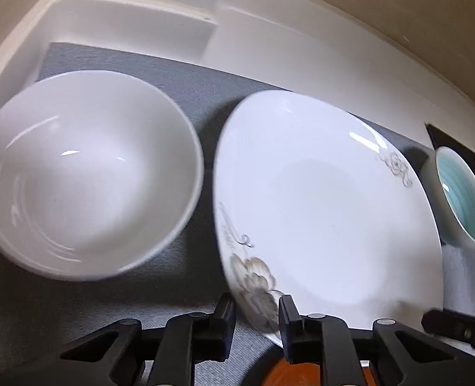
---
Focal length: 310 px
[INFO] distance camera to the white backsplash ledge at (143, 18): 22.8 cm
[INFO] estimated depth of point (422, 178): 29.5 cm
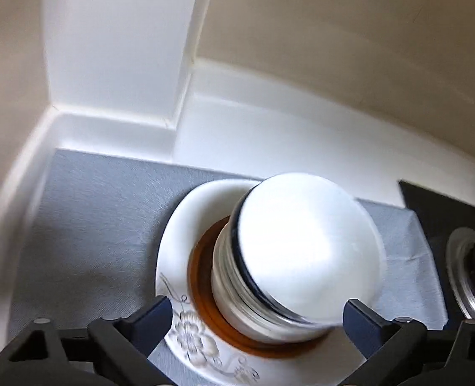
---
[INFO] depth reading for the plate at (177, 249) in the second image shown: 27.6 cm
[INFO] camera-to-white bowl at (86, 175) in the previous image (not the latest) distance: 17.8 cm
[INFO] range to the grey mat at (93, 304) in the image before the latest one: 15.5 cm
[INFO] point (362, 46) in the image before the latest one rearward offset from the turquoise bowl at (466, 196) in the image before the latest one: 7.9 cm
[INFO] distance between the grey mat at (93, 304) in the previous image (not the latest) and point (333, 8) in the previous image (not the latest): 42.3 cm
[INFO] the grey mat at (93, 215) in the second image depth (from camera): 29.2 cm
